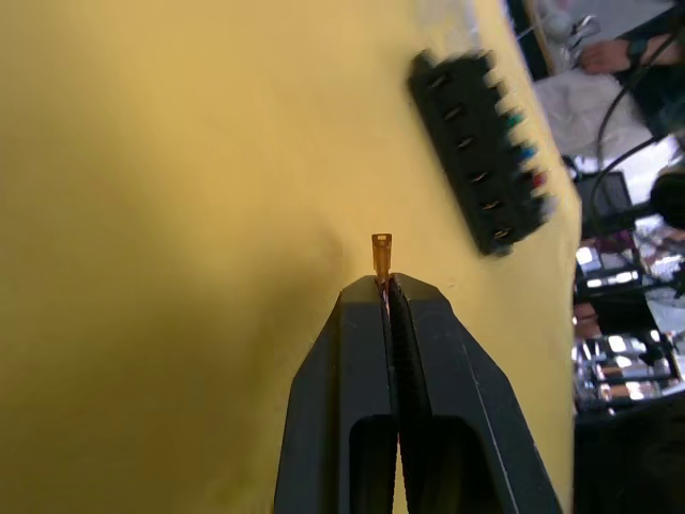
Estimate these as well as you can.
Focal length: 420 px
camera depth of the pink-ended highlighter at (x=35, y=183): Pink-ended highlighter not found.
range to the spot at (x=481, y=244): 0.22 m.
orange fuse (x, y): (x=381, y=253)
